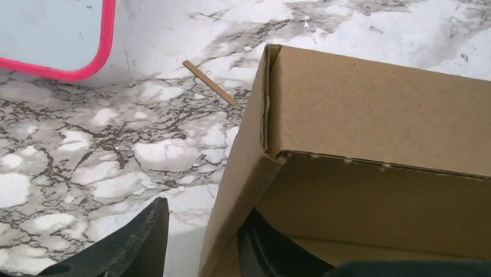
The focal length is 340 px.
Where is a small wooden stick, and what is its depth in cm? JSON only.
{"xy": [188, 63], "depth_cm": 24.3}
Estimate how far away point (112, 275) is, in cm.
6.8
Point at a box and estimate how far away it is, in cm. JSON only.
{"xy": [388, 156], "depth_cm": 6.6}
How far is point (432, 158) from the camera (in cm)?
6.8
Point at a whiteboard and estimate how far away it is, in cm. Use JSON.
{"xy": [24, 20], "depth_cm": 18.2}
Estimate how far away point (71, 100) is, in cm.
21.9
